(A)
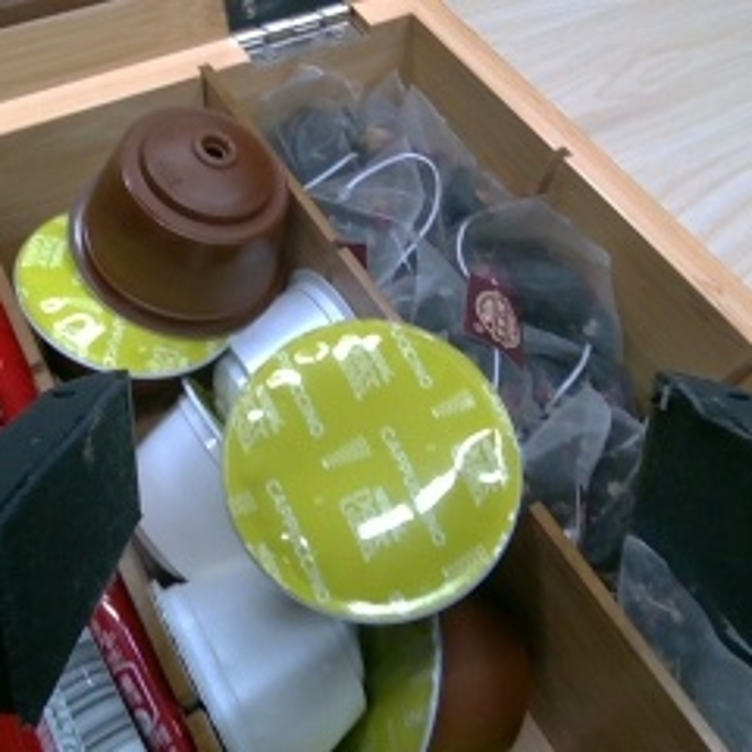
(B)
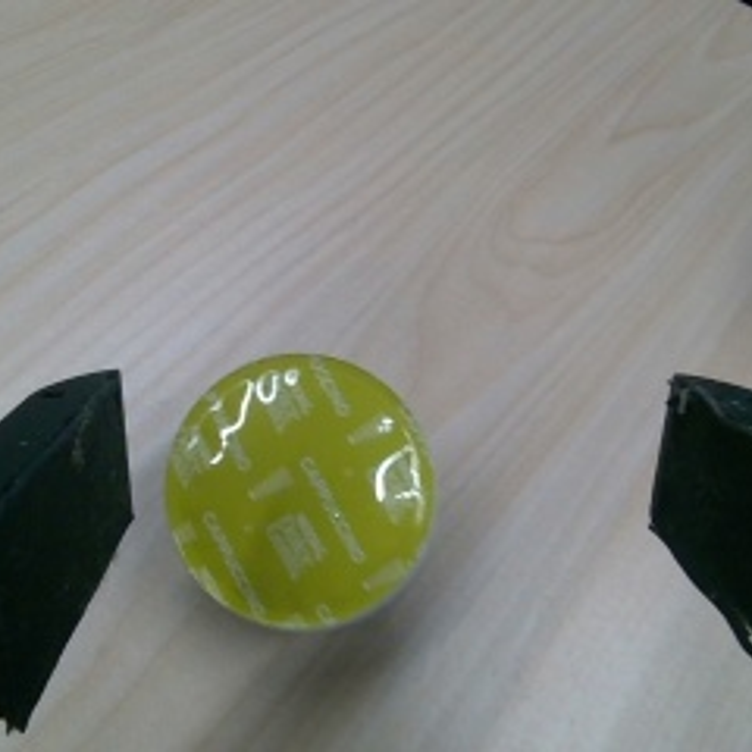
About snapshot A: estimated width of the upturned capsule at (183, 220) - 4.6 centimeters
